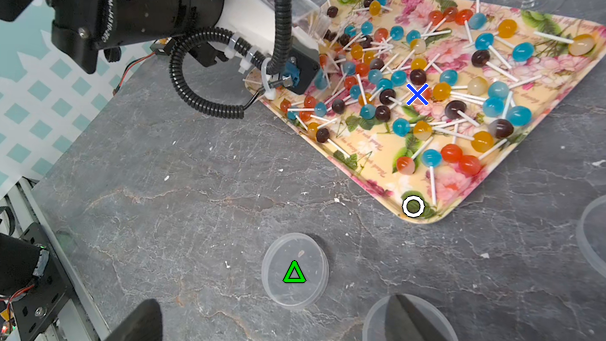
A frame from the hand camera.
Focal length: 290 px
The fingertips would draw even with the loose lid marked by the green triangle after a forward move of 11.6 centimetres.
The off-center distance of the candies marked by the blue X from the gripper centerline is 13.4 centimetres to the right.
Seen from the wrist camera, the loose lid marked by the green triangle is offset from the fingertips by 1.9 centimetres to the right.
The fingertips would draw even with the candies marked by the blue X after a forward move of 20.1 centimetres.
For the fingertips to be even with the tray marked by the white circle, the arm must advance 12.6 centimetres.
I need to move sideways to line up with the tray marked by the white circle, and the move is 11.1 centimetres to the right.
